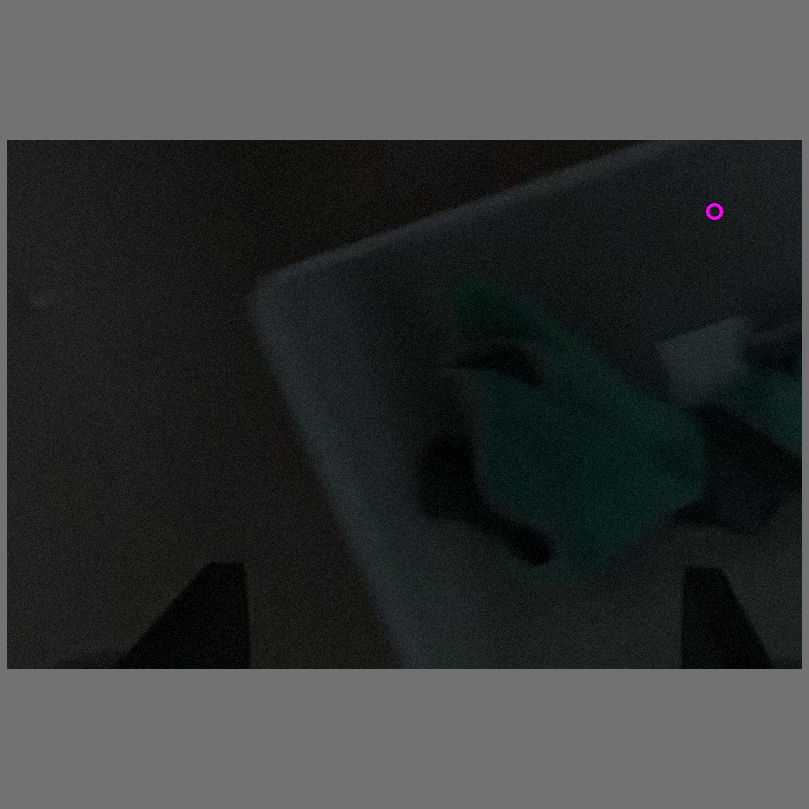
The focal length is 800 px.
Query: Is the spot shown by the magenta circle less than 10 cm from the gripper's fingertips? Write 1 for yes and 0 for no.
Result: 0
